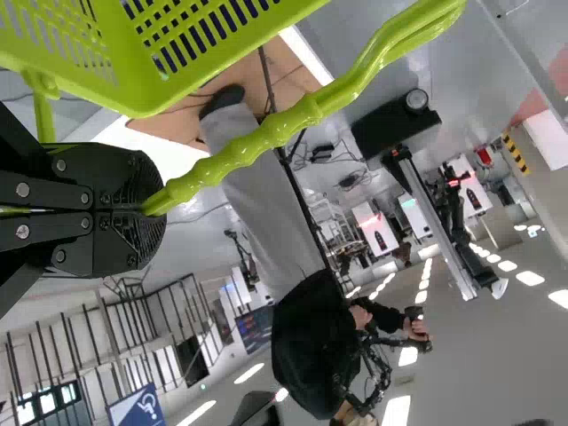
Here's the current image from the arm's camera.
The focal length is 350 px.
the point at (319, 258) distance from lens (meters): 1.4
the point at (313, 362) to the point at (258, 87) dist (meters): 1.1
measured depth of the point at (554, 104) (meters): 0.4
estimated 3D distance, the point at (319, 258) to the point at (306, 237) (meters): 0.1
range the point at (374, 104) to the point at (280, 259) (meters): 1.5
